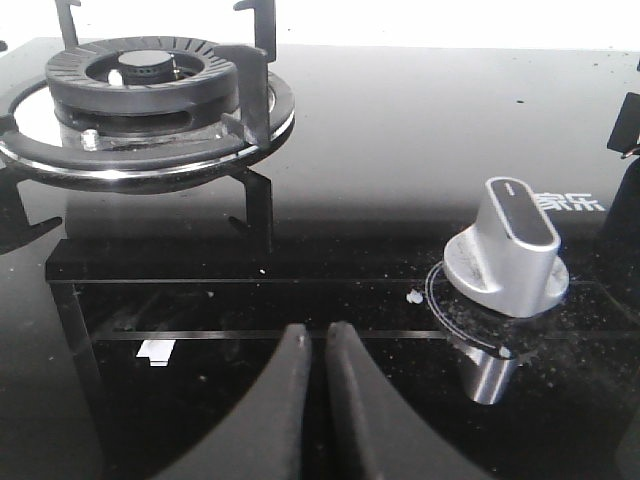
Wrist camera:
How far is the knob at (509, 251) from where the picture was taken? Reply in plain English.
The camera is 15.5 centimetres from the knob at (509, 251).
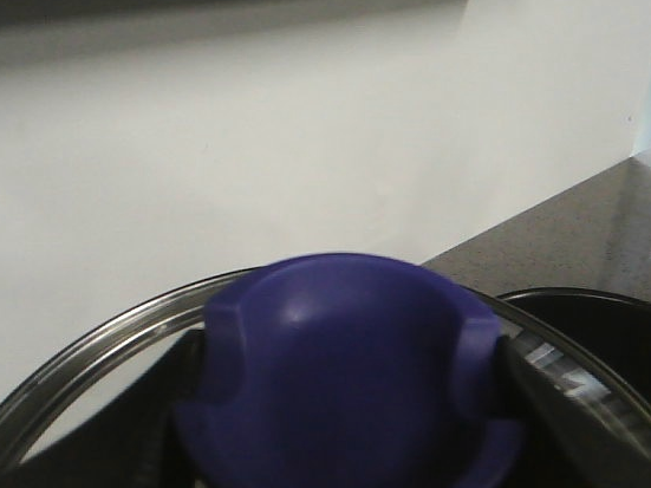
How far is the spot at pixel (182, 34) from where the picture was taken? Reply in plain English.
The camera is 34.0 centimetres from the spot at pixel (182, 34).
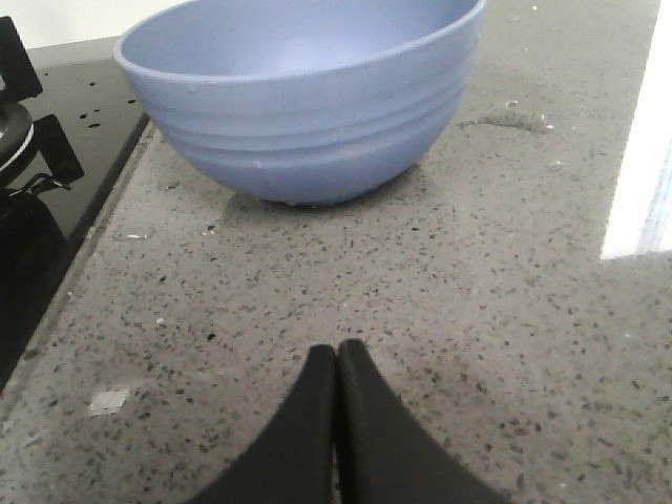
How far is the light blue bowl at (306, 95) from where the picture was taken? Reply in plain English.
The camera is 15.7 centimetres from the light blue bowl at (306, 95).
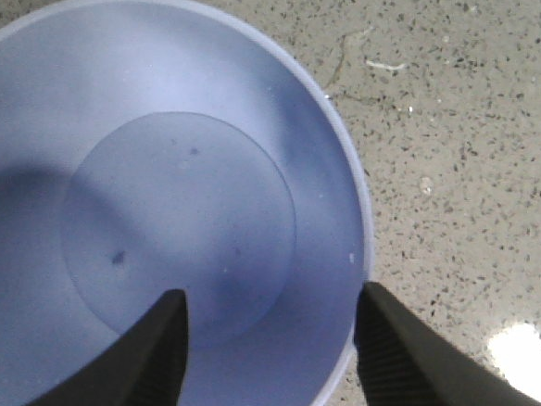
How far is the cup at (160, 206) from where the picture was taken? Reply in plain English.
The camera is 19.9 centimetres from the cup at (160, 206).
